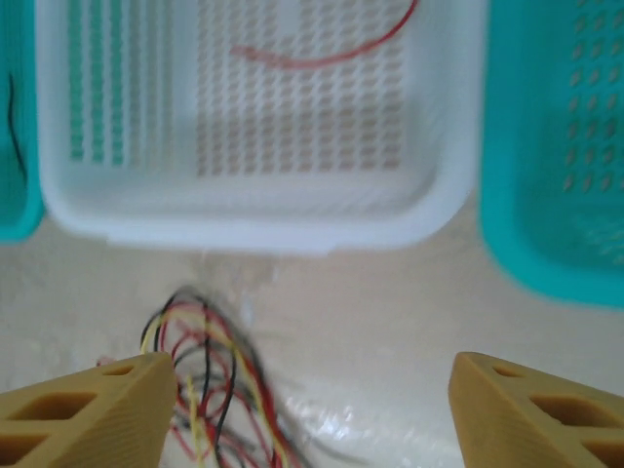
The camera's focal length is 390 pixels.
The approach-axis offset between the TCP and the white basket located at (x=178, y=141) is 25.4 cm.
The lateral move that lines the hand up with the teal basket located at (x=20, y=224) is 20.0 cm left.
The z-distance from the camera to the teal basket located at (x=20, y=224) is 26.0 cm.
